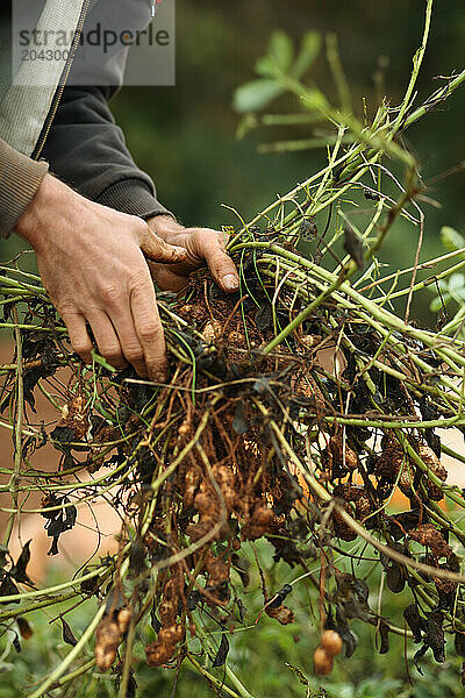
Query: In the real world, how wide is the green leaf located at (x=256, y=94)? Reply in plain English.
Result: 0.02m or so.
